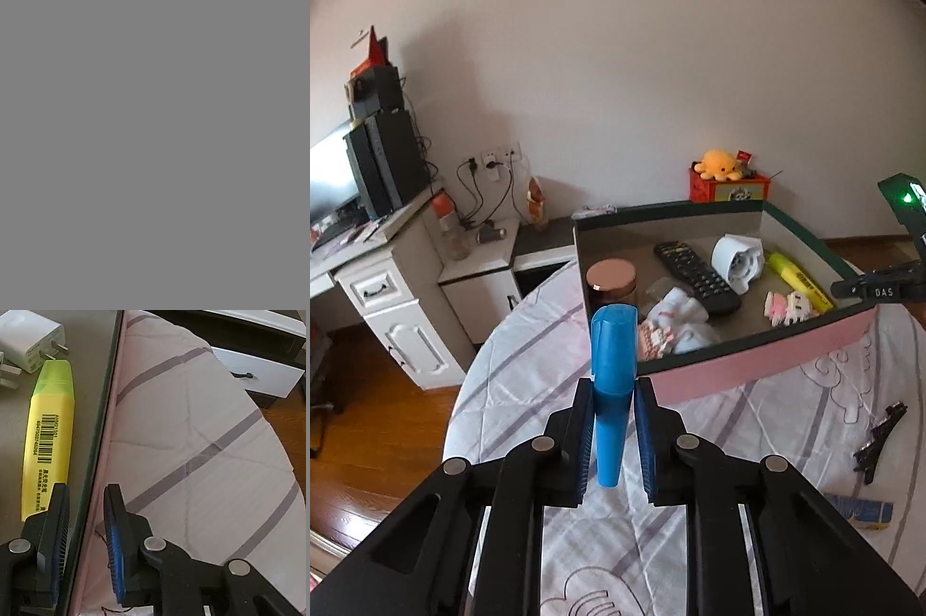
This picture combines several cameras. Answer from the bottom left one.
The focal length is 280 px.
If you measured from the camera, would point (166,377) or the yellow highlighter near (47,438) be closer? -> the yellow highlighter near (47,438)
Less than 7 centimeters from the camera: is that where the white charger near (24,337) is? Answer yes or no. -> no
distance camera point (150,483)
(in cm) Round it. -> about 16 centimeters
